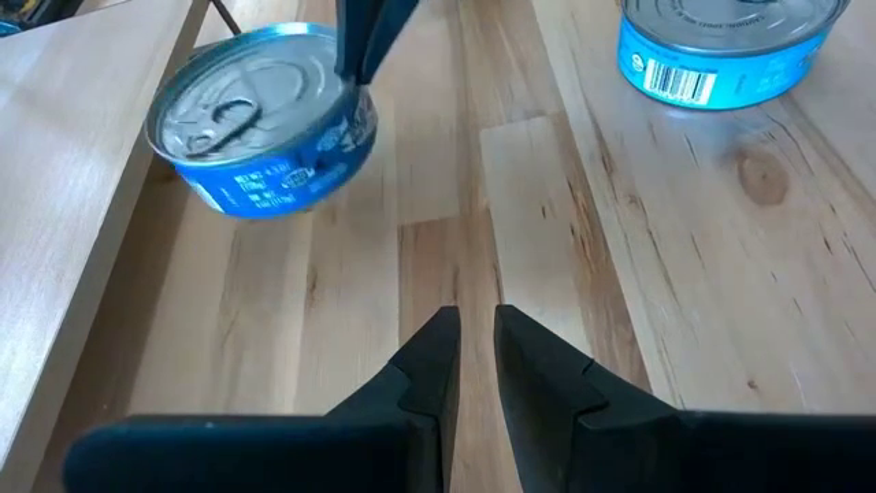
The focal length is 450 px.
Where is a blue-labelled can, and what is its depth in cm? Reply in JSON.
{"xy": [263, 125], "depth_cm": 15.8}
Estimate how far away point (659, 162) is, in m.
0.192
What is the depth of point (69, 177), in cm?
21.0
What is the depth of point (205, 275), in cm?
21.8
